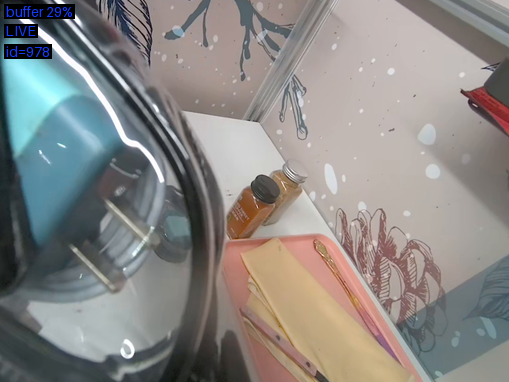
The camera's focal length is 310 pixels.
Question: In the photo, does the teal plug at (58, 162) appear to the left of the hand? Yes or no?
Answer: Yes

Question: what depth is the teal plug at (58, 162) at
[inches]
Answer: 2.3

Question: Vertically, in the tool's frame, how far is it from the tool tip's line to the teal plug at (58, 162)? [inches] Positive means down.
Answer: -2.5

